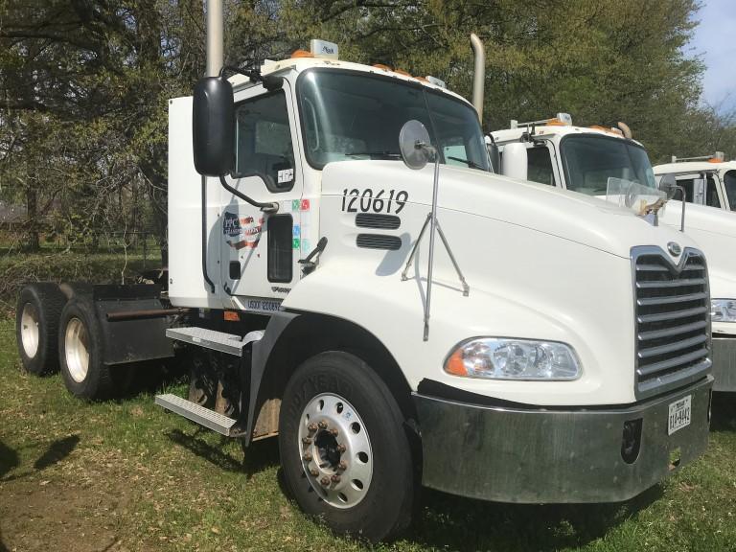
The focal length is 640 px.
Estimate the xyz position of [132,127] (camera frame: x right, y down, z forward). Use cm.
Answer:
(-412, -259, 1126)

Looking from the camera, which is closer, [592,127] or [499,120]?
[592,127]

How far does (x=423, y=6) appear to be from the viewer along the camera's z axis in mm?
14086

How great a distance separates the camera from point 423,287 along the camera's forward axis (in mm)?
3260

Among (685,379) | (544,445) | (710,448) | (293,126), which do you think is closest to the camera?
(544,445)

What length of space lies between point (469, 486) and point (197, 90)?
269cm

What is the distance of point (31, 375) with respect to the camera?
7328 millimetres

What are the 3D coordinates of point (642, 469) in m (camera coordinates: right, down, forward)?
(1.30, 0.91, 3.04)

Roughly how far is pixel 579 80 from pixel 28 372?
1500cm

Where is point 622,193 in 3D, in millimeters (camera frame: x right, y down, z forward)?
(1586, -517, 4008)

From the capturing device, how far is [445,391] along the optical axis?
2961 millimetres

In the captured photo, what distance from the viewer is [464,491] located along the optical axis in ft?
9.70

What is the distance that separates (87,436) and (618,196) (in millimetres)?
4485

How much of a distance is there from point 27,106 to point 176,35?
3196 mm

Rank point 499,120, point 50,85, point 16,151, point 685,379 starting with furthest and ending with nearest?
point 499,120
point 50,85
point 16,151
point 685,379

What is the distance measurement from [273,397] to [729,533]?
2864 millimetres

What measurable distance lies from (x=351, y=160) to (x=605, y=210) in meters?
1.53

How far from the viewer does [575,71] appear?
53.7ft

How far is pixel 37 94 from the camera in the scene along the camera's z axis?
12.4 metres

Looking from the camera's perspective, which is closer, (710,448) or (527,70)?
(710,448)

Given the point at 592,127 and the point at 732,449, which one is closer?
the point at 732,449

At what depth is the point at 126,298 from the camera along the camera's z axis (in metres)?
6.13

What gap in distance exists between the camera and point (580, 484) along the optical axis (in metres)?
2.89
